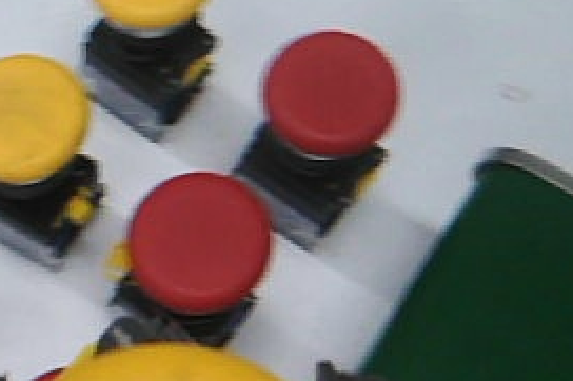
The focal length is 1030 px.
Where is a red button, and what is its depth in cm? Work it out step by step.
Location: (331, 85)
Edges: (264, 93), (397, 93)
Size in pixels = 397 - 264 = 133 px
True size: about 3.6 cm
Distance from the camera = focal length * true size / size in pixels = 1030 * 3.6 / 133 = 27.9 cm
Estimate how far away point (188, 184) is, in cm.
26.8
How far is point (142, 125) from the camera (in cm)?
35.1
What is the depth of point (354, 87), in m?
0.280
